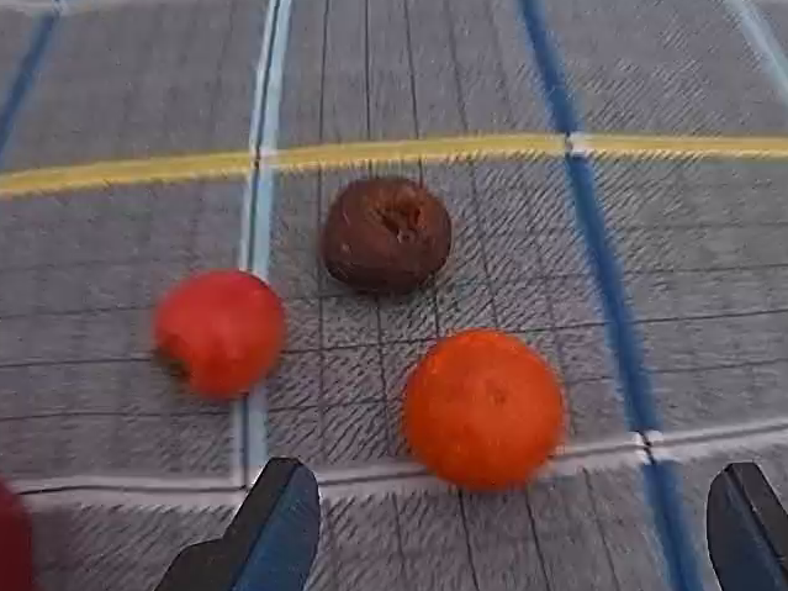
As the camera sees it, on which side, right or left, is the small red fruit at (221, 326) free to be touched without a sideways swipe also catching the orange at (481, 399)?
Left.

Making a two-panel strip of the small red fruit at (221, 326) and the orange at (481, 399) arranged as they are in the photo, which panel goes on the left, the orange at (481, 399) or the small red fruit at (221, 326)?
The small red fruit.

In a Cartesian frame with y pointing up over the image, would subtracting the y of the dark brown fruit at (385, 237) from the y of the orange at (481, 399) give a positive or negative number?
Negative.

If a gradient fades the image to black at its top edge, which of the orange at (481, 399) or the dark brown fruit at (385, 237) would be dimmed more?
The dark brown fruit.

